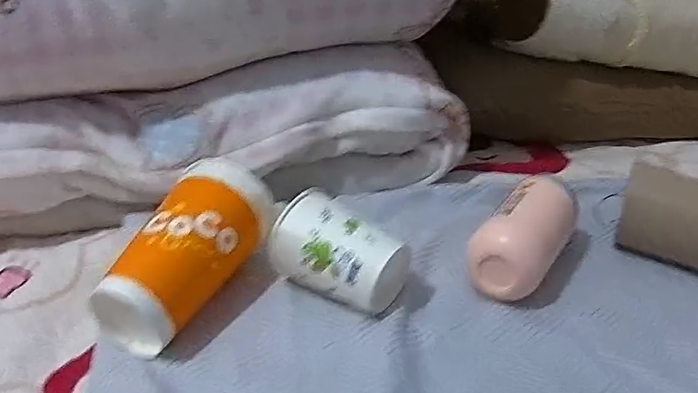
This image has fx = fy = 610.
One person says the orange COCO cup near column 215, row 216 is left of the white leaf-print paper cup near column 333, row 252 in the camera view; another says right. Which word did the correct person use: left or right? left
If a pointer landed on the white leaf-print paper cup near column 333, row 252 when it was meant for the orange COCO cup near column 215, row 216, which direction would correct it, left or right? left
